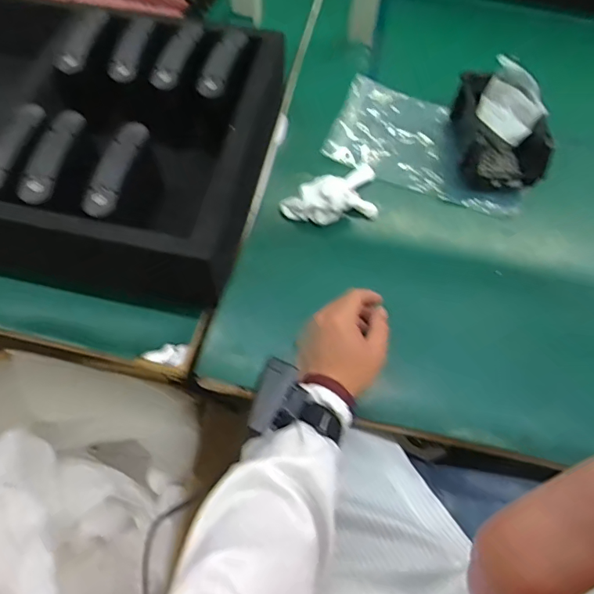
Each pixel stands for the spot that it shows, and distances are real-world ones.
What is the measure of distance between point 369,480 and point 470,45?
106.9 cm

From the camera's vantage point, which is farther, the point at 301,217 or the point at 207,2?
the point at 207,2

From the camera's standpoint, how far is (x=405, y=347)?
62.8 centimetres

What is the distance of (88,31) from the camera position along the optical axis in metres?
0.578

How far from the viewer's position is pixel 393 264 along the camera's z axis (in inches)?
24.60

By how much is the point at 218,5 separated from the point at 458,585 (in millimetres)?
888

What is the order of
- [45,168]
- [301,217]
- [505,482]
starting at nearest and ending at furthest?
[45,168] → [505,482] → [301,217]

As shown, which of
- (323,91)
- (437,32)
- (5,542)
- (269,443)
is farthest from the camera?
(437,32)

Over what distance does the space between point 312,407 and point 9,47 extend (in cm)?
67.3

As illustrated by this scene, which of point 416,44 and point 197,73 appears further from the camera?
point 416,44

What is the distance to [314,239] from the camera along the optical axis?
686 mm

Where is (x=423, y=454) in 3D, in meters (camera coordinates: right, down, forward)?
(0.148, 0.184, 0.568)

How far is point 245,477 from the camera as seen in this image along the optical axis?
375 mm

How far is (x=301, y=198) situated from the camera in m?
0.596

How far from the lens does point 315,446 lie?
40.0 centimetres

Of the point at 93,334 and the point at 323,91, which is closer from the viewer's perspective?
the point at 93,334

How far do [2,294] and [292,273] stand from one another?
1.280ft

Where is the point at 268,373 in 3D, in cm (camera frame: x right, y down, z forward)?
(-2.7, 7.0, 43.6)

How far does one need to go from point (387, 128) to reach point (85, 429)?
739 millimetres

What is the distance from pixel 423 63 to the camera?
1255 millimetres

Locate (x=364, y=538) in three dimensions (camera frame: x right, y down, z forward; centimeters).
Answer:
(6.4, 22.9, 46.5)

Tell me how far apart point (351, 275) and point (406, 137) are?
0.229m

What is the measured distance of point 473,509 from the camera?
0.500m
